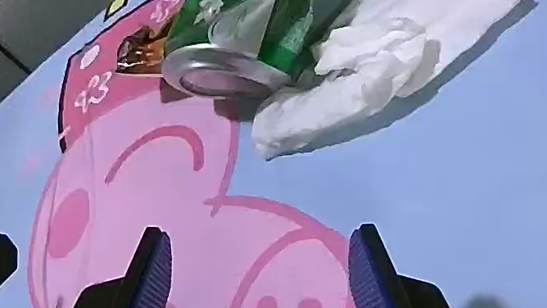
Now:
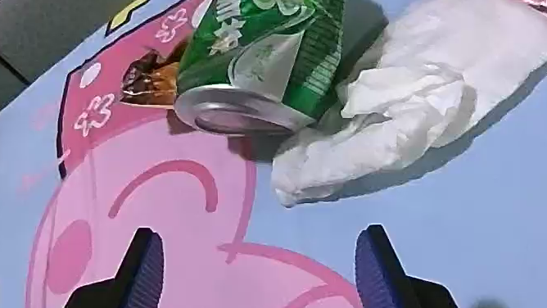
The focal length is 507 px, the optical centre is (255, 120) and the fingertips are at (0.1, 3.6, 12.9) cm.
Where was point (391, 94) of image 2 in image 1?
[360, 49]
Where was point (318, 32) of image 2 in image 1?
out of view
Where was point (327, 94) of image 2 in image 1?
[301, 53]
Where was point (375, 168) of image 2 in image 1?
[344, 116]
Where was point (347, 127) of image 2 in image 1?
[321, 83]
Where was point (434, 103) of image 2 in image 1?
[399, 55]
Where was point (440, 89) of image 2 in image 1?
[405, 43]
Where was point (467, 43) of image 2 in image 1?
[433, 1]
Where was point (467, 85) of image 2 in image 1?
[431, 38]
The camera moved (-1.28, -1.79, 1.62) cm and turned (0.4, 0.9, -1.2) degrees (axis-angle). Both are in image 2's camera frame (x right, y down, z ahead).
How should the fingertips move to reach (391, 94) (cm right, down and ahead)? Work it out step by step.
In image 1: (360, 49)
Lens distortion: small
With the camera's turn undone = (360, 49) rotated by (-0.4, -0.9, 1.2) degrees = (353, 55)
Shift in y = 55 - 94 = -39 px
Pixels from centre = 55 - 120 = -65 px
Depth = (focal length * move down - pixels from centre * move ahead) / shift = (507 * (-1.79) - (-65) * 1.62) / (-39) = (-907.53 - (-105.3)) / (-39) = -802.23 / (-39) = 20.6 cm
Right of the camera ≈ 5.7 cm
Down from the camera ≈ -1.1 cm
From the fingertips = (right, down, depth) - fingertips = (5.7, -1.1, 20.6) - (0.1, 3.6, 12.9) = (5.6, -4.7, 7.7) cm
Between the fingers? no
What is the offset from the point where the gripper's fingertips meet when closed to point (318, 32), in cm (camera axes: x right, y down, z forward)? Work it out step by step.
In image 1: out of view, so can't triangulate
Depth by eye ≈ 21.3 cm
Right of the camera = (x - centre x) * depth / focal length = (318 - 255) * 21.3 / 507 = 2.6 cm
Down from the camera = (y - centre y) * depth / focal length = (32 - 120) * 21.3 / 507 = -3.7 cm
From the fingertips = (right, down, depth) - fingertips = (2.6, -3.7, 21.3) - (0.1, 3.6, 12.9) = (2.5, -7.3, 8.4) cm
Between the fingers? no
